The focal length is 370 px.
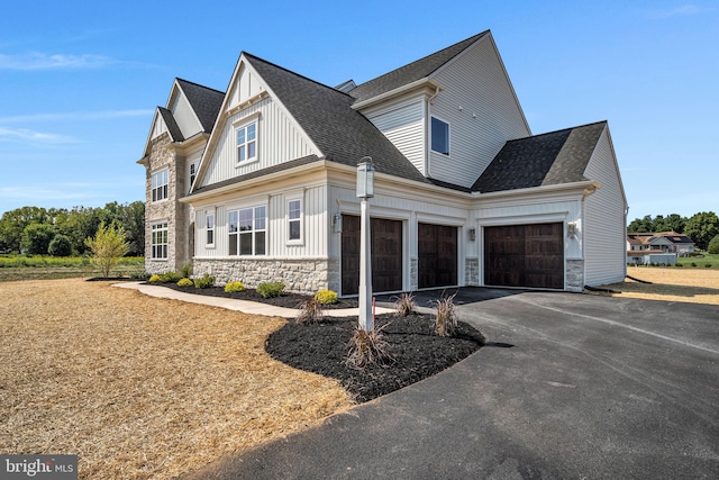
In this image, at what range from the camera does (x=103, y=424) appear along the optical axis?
3561 millimetres

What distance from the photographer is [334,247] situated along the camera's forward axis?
35.1ft

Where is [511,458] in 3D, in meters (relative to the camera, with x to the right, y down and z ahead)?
(1.21, 1.73, 2.93)

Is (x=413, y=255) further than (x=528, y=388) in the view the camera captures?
Yes

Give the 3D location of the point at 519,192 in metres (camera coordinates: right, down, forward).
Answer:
(5.99, -1.77, 13.76)

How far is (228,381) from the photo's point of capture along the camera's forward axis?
470cm

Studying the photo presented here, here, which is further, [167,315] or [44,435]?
[167,315]

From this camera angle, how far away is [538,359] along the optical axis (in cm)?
546

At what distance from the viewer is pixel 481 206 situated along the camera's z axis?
49.2 ft

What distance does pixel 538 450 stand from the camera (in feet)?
10.0

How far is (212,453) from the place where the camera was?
3.04 meters

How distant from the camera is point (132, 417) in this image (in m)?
3.70

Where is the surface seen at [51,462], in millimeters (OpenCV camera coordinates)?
(-2455, 1771, 2928)

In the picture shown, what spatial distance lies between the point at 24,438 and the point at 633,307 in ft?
39.6

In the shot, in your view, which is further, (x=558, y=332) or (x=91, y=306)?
(x=91, y=306)

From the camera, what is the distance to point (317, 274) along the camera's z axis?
10750mm

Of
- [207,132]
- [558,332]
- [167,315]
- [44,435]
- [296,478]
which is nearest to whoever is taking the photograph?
[296,478]

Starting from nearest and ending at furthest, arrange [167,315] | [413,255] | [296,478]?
[296,478]
[167,315]
[413,255]

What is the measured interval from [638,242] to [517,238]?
233 ft

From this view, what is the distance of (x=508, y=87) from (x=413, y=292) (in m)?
12.3

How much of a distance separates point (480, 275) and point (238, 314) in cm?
982

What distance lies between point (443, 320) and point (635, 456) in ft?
11.5

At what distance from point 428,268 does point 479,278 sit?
254 centimetres
